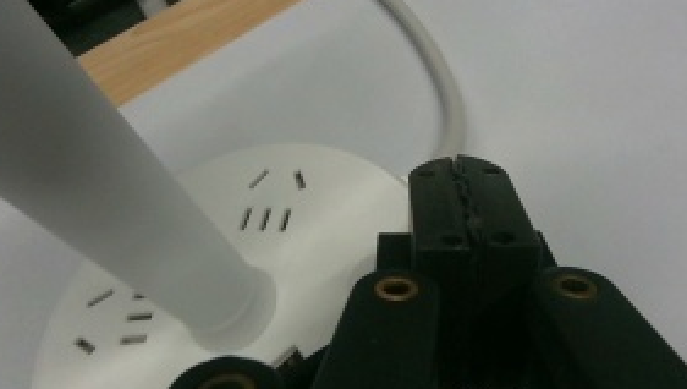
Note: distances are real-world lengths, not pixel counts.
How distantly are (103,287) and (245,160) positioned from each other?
0.055 meters

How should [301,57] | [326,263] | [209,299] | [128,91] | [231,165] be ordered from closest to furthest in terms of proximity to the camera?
[209,299] < [326,263] < [231,165] < [301,57] < [128,91]

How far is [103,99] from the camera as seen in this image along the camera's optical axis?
92 millimetres

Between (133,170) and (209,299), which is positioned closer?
(133,170)

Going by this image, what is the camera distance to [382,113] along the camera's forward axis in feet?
0.696

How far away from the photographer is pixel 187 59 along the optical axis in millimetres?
294

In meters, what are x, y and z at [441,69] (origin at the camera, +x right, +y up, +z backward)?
(0.040, 0.051, -0.214)

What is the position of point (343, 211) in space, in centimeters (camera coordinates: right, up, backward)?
(0.0, -0.5, -15.3)

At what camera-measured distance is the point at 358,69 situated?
231mm

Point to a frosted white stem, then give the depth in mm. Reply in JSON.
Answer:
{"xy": [35, 125], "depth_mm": 82}

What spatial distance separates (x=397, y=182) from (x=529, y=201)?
0.162 ft

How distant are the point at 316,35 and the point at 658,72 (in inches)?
5.87

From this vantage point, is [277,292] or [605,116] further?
[605,116]

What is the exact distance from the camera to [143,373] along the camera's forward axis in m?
0.142

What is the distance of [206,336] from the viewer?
136mm

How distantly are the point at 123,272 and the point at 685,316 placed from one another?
0.465 ft

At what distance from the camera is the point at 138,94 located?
0.285 metres

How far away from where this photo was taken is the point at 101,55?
1.074ft
